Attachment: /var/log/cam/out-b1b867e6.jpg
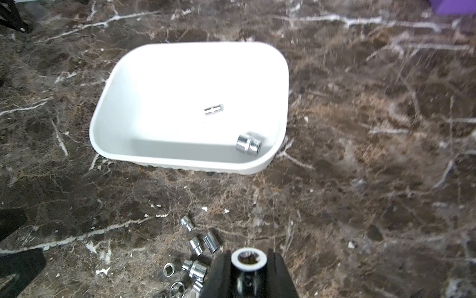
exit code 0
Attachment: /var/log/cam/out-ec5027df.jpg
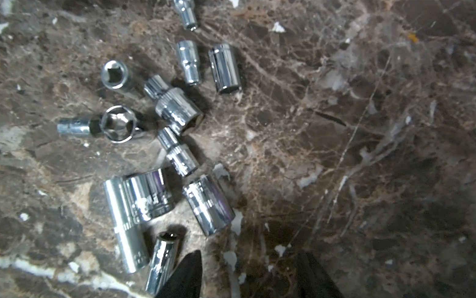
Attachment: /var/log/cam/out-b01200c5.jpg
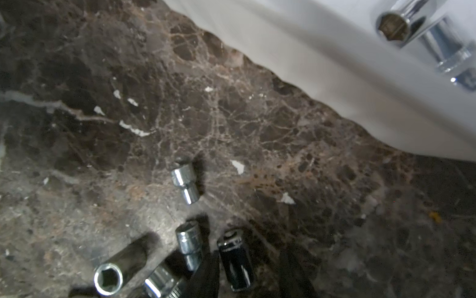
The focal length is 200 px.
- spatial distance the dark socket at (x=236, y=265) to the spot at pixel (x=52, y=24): 15.6 centimeters
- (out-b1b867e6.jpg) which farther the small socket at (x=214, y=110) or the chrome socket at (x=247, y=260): The small socket
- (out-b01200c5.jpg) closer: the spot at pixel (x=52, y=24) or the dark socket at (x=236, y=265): The dark socket at (x=236, y=265)
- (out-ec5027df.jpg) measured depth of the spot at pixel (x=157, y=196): 9.9 centimeters
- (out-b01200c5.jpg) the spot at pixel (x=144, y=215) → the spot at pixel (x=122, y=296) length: 4.0 centimeters
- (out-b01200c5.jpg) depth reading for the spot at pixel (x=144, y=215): 11.0 centimeters
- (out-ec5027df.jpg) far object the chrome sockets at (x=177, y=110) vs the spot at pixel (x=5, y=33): The spot at pixel (x=5, y=33)
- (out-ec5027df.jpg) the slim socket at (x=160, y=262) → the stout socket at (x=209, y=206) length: 3.8 centimeters
